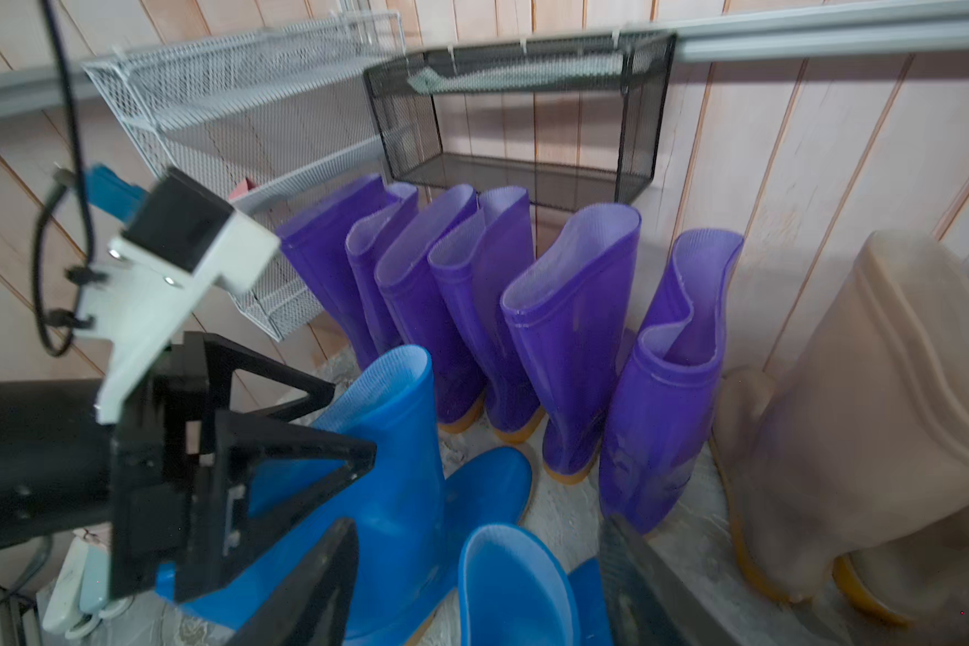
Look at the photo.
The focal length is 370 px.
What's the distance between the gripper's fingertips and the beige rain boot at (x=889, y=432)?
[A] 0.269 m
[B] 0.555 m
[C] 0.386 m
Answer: A
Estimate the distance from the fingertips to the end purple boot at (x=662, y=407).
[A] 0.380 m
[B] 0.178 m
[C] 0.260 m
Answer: B
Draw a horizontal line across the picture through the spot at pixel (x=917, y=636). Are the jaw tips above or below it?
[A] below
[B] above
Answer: B
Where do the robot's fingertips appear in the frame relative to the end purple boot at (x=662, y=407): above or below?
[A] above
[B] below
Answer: B
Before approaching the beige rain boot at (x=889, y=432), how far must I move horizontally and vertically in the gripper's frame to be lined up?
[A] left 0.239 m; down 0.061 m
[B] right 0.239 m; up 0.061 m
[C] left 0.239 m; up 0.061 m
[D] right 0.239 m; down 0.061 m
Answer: D
